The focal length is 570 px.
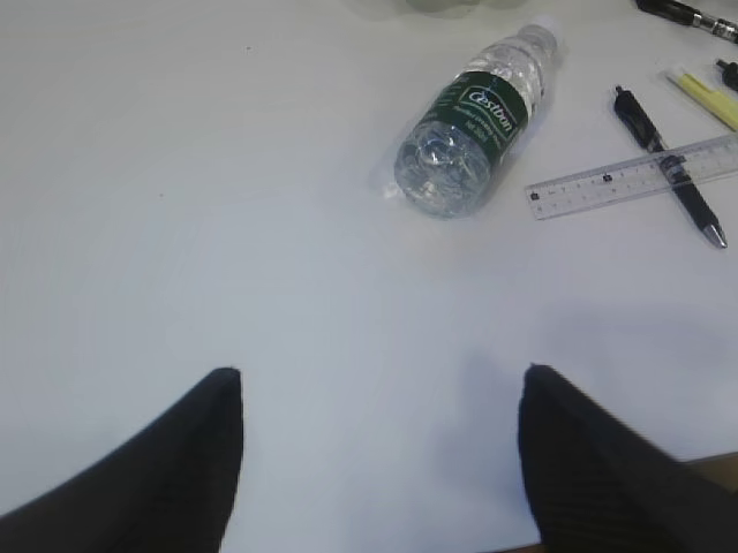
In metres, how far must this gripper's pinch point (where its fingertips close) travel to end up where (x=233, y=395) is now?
0.03

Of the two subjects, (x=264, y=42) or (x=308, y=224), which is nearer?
(x=308, y=224)

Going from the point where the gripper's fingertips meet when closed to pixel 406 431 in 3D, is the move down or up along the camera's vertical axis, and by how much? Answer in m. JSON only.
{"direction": "down", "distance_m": 0.066}

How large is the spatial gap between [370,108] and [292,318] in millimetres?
186

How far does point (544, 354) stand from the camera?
0.34 metres

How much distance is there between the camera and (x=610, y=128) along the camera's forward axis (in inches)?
16.58

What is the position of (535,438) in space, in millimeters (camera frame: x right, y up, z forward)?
(32, -34, 109)

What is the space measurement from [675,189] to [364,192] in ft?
0.69

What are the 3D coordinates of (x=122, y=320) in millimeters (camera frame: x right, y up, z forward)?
(-159, -41, 368)

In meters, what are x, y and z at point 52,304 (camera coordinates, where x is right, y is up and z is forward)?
(-0.209, -0.031, 0.378)

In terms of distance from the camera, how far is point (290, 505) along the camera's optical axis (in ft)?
1.00

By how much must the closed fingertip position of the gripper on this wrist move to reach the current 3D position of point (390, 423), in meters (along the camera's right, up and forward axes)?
(0.009, -0.062, 0.203)

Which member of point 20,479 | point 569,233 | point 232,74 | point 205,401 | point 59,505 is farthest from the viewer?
point 232,74

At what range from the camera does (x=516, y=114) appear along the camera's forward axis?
375mm

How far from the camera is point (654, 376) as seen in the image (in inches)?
12.87

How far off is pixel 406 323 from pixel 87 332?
0.670 ft

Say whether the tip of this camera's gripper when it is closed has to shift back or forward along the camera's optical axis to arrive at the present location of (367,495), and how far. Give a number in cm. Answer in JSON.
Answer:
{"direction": "forward", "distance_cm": 18.5}

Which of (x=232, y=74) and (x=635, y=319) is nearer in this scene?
(x=635, y=319)

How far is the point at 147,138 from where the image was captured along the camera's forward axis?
44.8 centimetres

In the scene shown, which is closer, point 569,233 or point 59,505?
point 59,505

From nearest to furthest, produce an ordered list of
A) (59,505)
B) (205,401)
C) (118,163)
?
(59,505) → (205,401) → (118,163)

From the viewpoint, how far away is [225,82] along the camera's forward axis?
47.5 centimetres

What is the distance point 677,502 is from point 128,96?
19.50 inches

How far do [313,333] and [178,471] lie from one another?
0.27 meters

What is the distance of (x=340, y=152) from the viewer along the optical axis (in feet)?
1.40

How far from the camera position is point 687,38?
464 millimetres

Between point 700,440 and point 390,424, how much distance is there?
16.7 centimetres
